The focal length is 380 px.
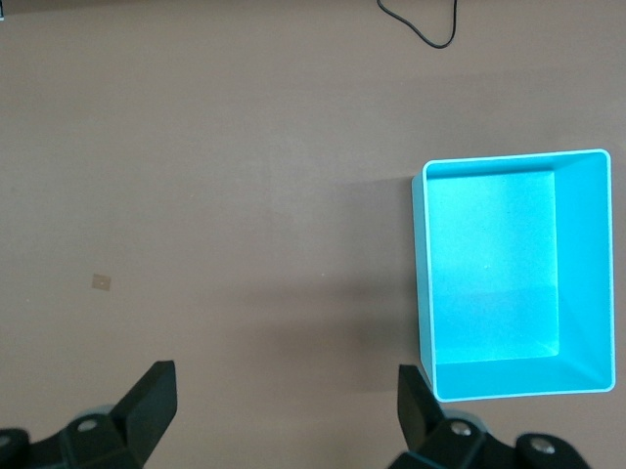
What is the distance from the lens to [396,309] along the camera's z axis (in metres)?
0.595

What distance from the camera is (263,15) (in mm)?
576

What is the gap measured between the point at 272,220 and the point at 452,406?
1.361 ft

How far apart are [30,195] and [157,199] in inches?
8.09

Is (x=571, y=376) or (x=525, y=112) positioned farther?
(x=525, y=112)

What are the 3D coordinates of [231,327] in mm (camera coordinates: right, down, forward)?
(-134, 146, 602)

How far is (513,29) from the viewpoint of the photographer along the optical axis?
1.874 ft

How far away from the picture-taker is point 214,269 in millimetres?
597

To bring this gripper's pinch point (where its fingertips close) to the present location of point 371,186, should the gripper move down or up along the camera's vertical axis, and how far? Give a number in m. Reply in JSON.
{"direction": "up", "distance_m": 0.137}

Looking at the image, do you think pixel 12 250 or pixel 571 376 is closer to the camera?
pixel 571 376

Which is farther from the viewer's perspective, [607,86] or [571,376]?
[607,86]

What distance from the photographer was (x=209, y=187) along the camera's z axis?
1.939 ft

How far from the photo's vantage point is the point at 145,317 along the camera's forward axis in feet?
1.979

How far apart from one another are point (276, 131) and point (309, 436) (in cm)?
48.9

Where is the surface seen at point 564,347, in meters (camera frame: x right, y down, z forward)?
(0.386, 0.173, 0.581)

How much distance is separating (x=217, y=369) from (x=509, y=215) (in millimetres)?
520

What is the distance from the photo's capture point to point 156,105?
586 mm

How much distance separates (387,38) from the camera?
575mm

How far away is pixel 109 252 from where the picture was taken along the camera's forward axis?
0.599m

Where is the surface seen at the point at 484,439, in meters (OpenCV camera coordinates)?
(0.046, 0.055, 0.102)

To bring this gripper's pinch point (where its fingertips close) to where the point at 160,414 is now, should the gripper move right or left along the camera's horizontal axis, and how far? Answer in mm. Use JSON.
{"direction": "left", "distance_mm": 45}

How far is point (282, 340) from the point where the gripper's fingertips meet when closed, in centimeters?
45.2

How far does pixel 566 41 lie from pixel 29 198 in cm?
87.1

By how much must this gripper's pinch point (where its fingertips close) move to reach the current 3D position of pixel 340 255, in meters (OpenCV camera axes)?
(0.051, -0.029, 0.429)

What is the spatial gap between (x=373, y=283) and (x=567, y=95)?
1.365ft
